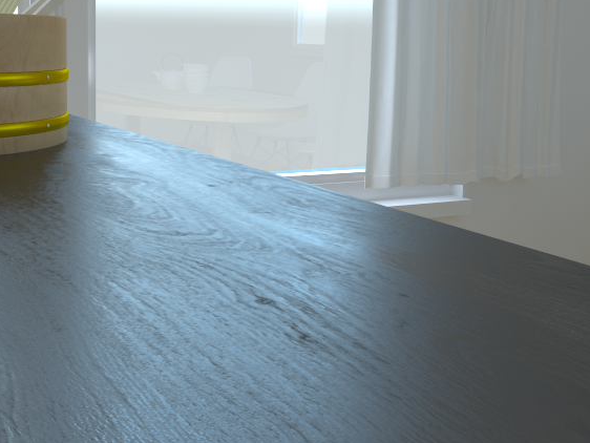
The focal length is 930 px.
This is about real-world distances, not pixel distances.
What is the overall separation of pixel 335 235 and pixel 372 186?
7.51ft

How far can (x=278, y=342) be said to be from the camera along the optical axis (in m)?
0.38

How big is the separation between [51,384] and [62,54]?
0.72 m

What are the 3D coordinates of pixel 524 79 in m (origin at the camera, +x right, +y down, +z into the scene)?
(0.74, -0.46, 3.05)

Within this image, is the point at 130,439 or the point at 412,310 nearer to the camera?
the point at 130,439

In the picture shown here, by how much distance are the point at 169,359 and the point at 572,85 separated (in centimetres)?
318

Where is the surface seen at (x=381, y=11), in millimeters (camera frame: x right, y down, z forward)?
(260, -635, 2796)

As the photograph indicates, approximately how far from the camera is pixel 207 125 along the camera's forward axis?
271 cm

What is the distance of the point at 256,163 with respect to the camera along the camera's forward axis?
9.26 feet

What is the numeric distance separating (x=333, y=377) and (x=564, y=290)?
0.18m

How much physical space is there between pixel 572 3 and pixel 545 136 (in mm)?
489

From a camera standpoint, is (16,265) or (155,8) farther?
(155,8)

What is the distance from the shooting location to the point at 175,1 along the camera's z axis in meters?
2.59

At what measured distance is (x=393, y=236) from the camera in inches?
23.4

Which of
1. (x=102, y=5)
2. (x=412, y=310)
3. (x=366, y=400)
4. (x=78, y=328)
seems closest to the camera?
(x=366, y=400)

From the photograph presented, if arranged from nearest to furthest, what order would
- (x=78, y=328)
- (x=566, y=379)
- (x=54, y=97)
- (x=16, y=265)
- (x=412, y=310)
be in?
(x=566, y=379), (x=78, y=328), (x=412, y=310), (x=16, y=265), (x=54, y=97)

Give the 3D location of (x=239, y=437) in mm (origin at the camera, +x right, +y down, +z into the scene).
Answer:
(-17, 68, 295)

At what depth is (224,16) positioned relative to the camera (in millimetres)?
2673

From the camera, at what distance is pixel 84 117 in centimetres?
248

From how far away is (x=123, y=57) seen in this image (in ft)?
8.32

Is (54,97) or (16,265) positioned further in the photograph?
(54,97)

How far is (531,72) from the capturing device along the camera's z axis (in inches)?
122

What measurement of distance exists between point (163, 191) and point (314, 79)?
2.19 m
